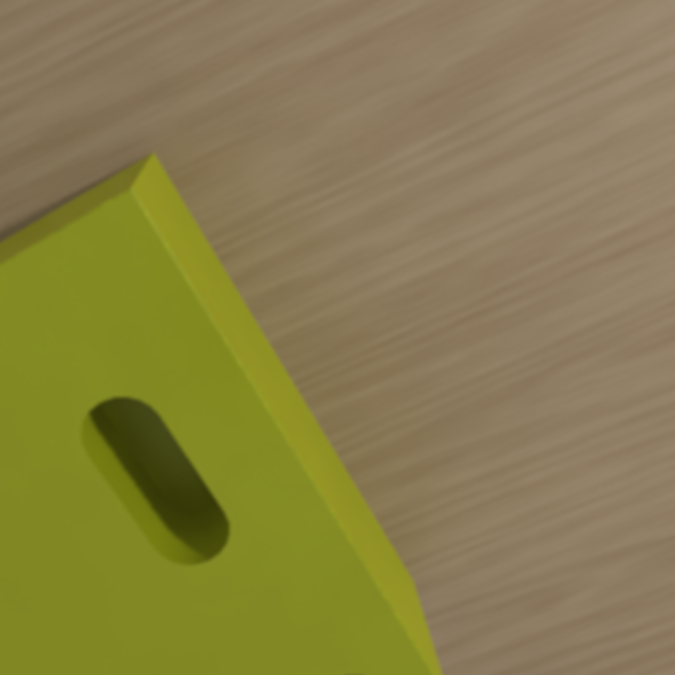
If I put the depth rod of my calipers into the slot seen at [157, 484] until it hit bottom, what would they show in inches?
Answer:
1.0
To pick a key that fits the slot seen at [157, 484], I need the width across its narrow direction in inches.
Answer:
0.8
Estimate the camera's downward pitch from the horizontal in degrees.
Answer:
69
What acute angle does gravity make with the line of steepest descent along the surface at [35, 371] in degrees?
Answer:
90
